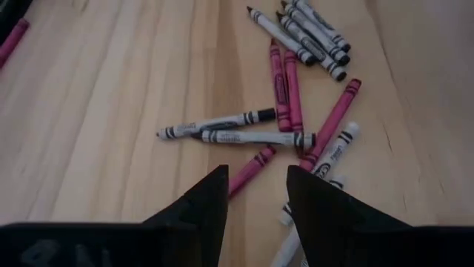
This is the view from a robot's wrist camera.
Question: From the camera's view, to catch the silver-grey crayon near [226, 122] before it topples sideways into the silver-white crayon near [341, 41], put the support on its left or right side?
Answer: Right

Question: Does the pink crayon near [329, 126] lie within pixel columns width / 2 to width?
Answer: Yes

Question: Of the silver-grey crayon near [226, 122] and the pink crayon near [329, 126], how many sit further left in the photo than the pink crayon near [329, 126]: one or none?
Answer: One

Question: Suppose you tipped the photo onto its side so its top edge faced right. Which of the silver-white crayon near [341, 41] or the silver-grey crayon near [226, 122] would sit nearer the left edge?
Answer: The silver-grey crayon

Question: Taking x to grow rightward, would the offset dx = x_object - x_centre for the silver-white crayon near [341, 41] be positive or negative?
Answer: Positive

